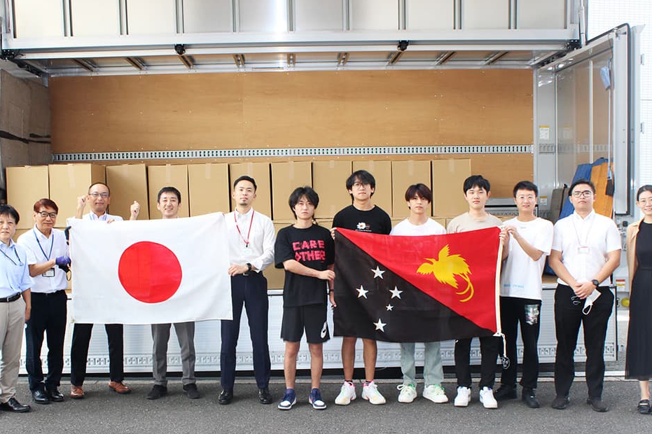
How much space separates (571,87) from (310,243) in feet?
12.6

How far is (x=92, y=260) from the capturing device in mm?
4856

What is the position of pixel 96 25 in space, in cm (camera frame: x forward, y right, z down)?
(577, -238, -199)

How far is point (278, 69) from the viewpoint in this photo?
6645 mm

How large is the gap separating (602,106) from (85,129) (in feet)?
18.9

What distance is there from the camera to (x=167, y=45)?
570 cm

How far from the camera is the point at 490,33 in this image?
5761 millimetres

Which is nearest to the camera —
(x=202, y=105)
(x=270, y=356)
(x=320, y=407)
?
(x=320, y=407)

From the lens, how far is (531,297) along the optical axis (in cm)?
447

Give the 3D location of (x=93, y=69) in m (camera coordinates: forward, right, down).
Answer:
(6.60, -2.76, -1.75)

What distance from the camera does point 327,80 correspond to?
666 cm

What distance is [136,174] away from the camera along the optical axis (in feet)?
20.5

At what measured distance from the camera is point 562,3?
5.90 m

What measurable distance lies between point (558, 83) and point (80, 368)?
5.98 m

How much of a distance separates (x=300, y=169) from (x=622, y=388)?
3.80 meters

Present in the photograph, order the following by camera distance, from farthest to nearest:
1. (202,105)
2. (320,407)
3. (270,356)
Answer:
(202,105) → (270,356) → (320,407)

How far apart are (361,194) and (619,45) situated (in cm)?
275

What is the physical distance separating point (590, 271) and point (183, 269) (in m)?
3.36

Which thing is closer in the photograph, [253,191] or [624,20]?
[253,191]

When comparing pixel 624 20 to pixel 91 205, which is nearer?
pixel 91 205

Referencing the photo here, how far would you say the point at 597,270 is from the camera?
4.37 meters

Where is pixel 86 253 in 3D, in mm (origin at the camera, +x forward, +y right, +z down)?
(4852, -2093, 321)

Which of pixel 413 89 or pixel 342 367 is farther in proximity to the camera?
pixel 413 89
